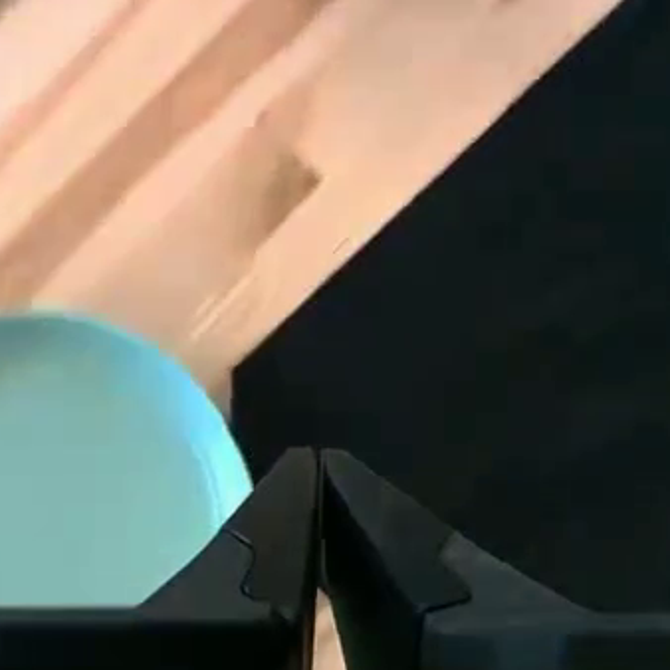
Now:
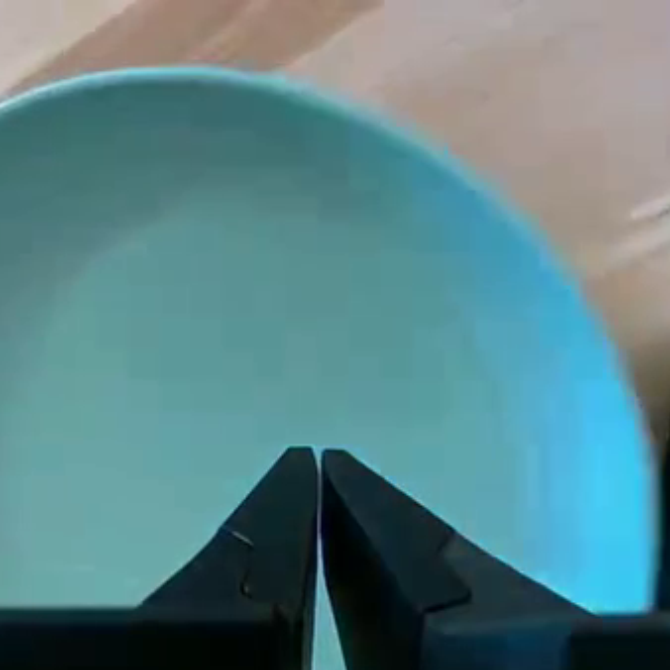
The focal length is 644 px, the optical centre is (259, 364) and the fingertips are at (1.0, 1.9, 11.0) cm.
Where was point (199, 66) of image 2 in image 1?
out of view
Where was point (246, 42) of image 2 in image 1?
[16, 288]
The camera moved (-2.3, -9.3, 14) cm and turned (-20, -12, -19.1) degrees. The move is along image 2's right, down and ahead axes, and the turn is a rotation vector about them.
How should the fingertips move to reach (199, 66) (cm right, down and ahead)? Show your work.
In image 1: out of view, so can't triangulate
Depth ≈ 13.8 cm
Right of the camera = (x − centre x) × depth ÷ focal length = (199 − 259) × 13.8 ÷ 644 = -1.3 cm
Down from the camera = (y − centre y) × depth ÷ focal length = (66 − 364) × 13.8 ÷ 644 = -6.4 cm
From the fingertips = (right, down, depth) − fingertips = (-1.3, -6.4, 13.8) − (1.0, 1.9, 11.0) = (-2.3, -8.3, 2.8) cm
Would closing now pinch that exact spot? no
